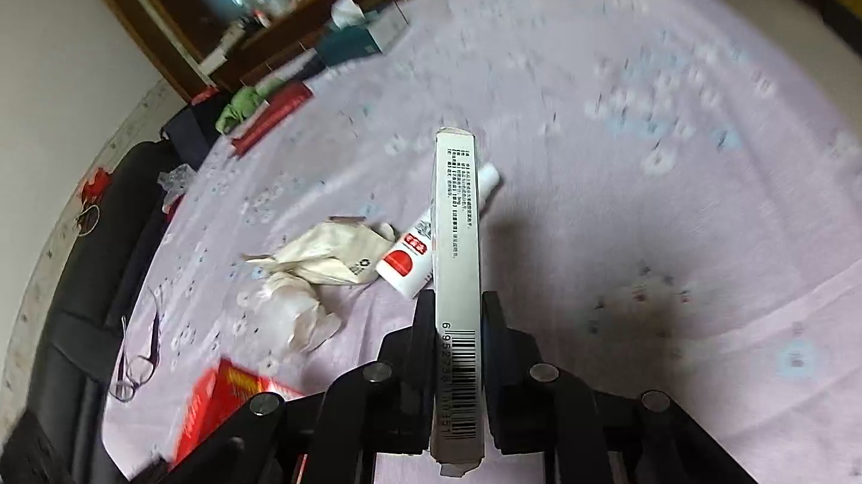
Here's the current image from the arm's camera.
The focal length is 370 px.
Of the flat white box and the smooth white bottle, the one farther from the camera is the smooth white bottle.
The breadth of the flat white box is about 1.3 centimetres.
